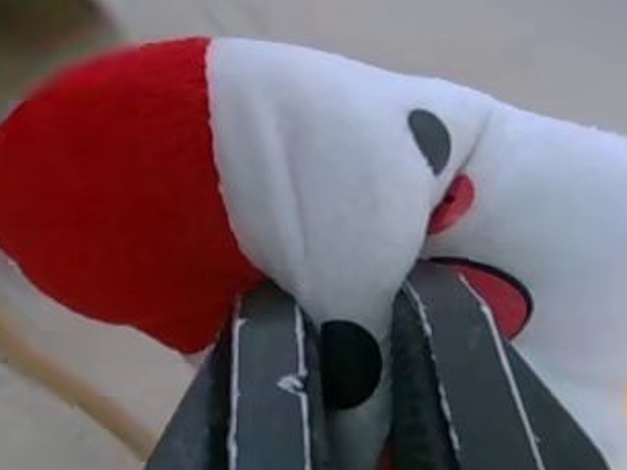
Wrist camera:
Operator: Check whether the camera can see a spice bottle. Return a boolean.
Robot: False
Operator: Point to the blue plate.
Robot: Blue plate not visible.
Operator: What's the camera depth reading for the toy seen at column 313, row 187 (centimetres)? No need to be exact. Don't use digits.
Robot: Nine centimetres.
